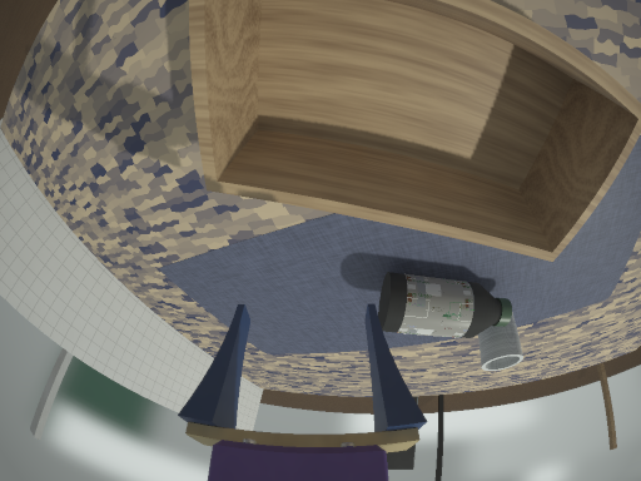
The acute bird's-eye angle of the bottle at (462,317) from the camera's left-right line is 2 degrees.
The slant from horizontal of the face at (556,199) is 90 degrees.
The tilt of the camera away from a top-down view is 46 degrees.
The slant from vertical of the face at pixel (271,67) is 90 degrees.
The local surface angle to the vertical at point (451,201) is 0 degrees.
